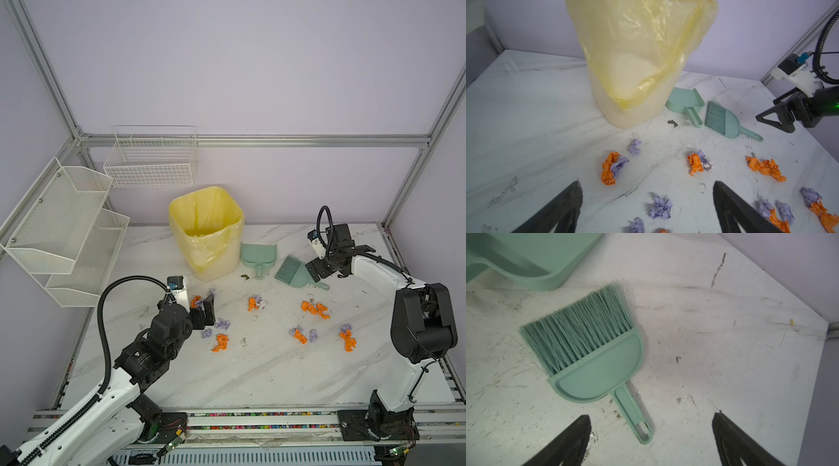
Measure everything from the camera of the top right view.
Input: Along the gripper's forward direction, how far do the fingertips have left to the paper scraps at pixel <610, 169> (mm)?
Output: Estimated 123 millimeters.
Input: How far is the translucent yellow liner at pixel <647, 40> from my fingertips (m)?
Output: Around 0.156 meters to the translucent yellow liner at pixel <647, 40>.
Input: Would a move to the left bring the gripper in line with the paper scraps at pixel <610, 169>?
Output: yes
